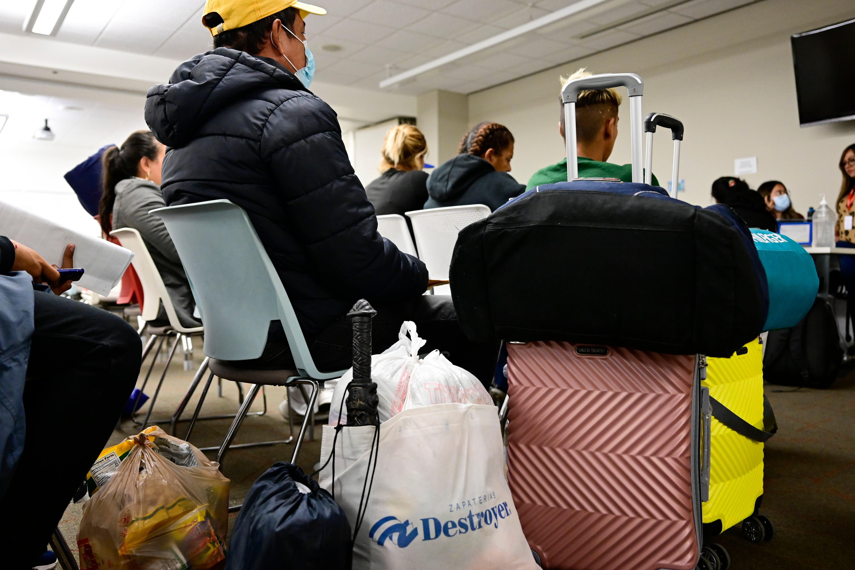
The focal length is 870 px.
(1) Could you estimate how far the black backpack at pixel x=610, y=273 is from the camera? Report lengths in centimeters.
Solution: Around 135.8 cm.
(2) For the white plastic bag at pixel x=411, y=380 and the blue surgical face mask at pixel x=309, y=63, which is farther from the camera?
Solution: The blue surgical face mask is more distant.
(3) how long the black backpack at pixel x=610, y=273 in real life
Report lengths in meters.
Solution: That's around 0.489 m.
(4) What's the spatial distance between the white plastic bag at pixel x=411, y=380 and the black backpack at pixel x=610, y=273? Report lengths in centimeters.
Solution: Looks like 35.9 cm.
